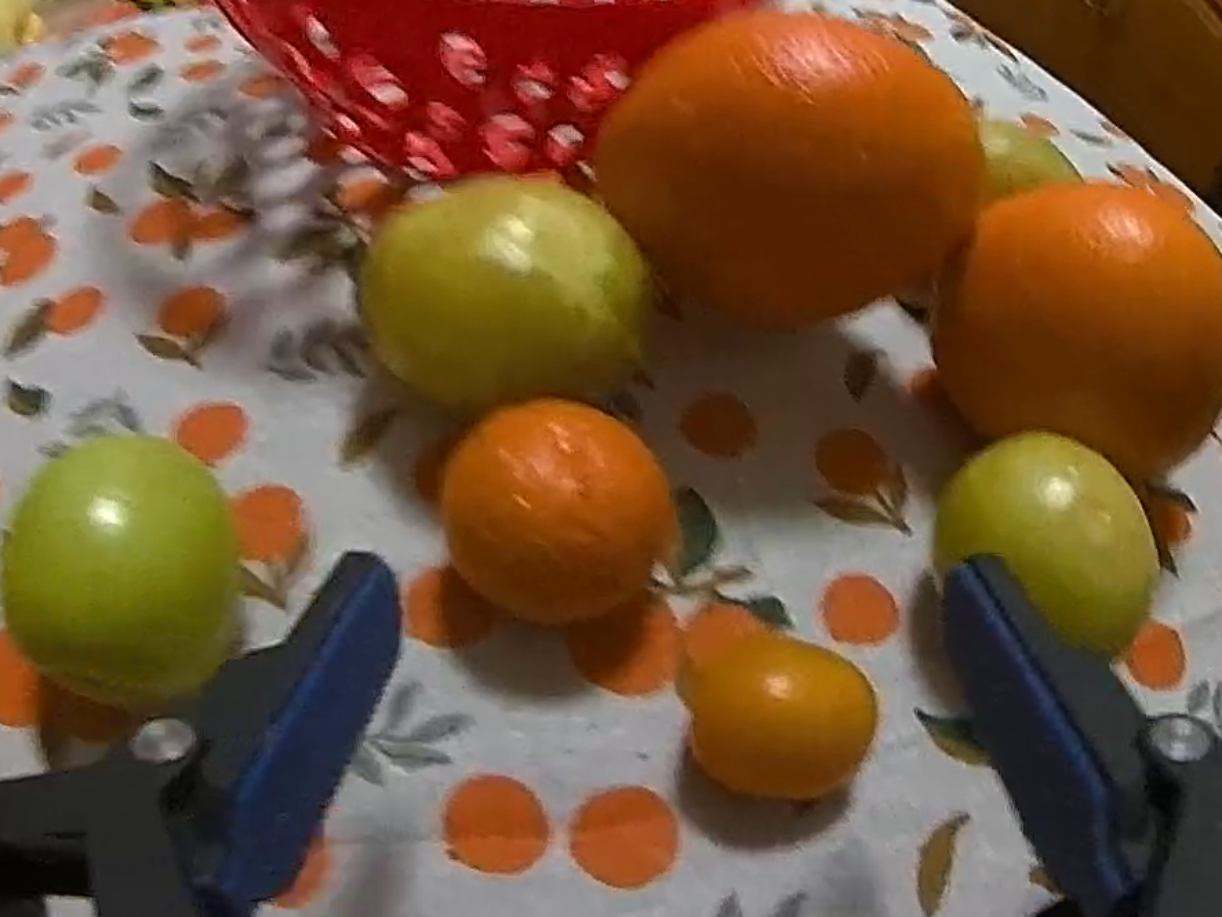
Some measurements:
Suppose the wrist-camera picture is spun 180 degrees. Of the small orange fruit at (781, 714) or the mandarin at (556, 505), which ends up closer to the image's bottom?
the mandarin
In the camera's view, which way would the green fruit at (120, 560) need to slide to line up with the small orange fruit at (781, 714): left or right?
right
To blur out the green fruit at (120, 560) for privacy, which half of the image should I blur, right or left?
left
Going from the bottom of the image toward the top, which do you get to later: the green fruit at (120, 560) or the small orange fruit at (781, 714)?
the green fruit
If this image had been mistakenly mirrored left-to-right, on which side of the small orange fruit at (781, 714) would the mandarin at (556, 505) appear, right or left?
right
